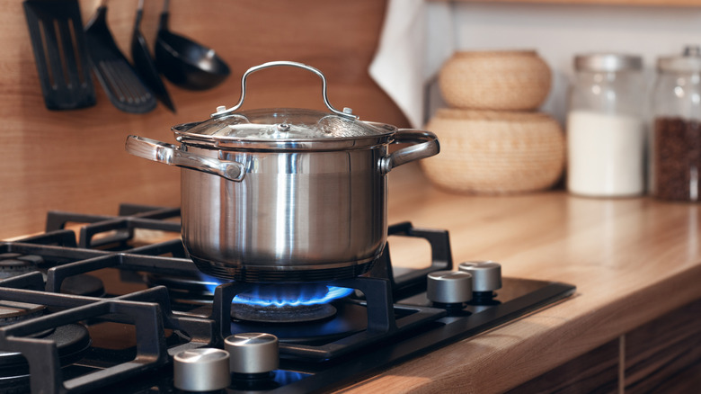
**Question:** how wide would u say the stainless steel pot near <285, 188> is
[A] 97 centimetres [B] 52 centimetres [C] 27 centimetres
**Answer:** C

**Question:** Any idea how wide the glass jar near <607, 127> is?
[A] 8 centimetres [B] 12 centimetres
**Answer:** B

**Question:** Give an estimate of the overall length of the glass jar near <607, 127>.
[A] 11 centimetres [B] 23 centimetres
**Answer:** B

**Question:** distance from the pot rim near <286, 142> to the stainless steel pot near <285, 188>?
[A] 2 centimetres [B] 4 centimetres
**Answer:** B

